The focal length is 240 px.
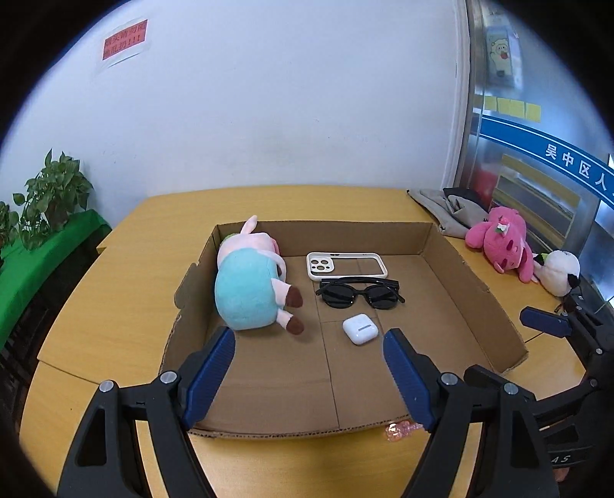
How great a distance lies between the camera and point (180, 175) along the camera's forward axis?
2.541ft

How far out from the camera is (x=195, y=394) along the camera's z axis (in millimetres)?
66

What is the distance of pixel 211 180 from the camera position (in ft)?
2.658

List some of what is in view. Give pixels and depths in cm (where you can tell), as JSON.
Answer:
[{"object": "pig plush", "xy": [250, 285], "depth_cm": 27.6}, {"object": "phone case", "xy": [345, 264], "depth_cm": 44.7}, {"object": "yellow bench", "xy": [96, 291]}, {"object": "cardboard box", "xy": [476, 291], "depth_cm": 31.6}, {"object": "pen", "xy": [399, 429], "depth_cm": 19.9}, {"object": "white earbud case", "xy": [360, 329], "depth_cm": 30.5}]

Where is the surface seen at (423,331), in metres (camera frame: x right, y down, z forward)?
(0.181, 0.106, 0.325)

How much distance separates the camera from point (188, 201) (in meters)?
0.734

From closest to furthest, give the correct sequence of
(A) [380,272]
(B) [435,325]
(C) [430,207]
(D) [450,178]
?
1. (B) [435,325]
2. (A) [380,272]
3. (C) [430,207]
4. (D) [450,178]

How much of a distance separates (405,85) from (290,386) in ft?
3.250

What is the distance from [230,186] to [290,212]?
1.105ft

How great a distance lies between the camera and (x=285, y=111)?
27.25 inches

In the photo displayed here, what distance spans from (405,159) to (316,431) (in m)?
0.956

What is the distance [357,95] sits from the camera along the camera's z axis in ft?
2.211

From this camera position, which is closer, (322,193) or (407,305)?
(407,305)

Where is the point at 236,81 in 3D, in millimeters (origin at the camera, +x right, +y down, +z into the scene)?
(-241, -622, 600)

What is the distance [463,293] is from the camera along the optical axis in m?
0.348

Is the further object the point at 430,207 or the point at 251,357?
the point at 430,207

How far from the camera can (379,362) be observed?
285mm

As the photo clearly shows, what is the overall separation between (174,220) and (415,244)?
0.652m
